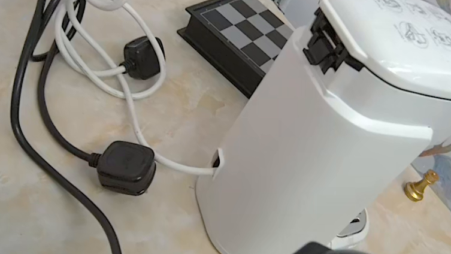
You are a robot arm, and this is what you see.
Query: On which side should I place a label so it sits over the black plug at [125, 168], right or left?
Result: left
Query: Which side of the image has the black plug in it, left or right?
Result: left
